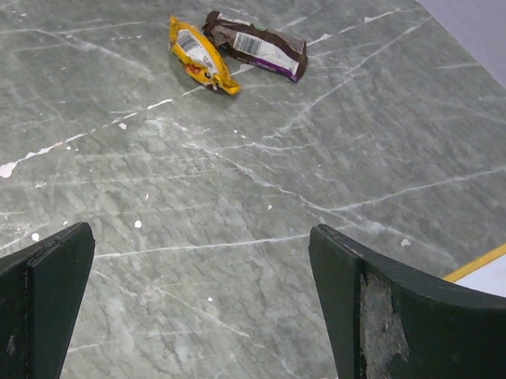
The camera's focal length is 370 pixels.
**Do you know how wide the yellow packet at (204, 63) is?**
Approx. 0.040m

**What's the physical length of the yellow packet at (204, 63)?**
Approx. 0.105m

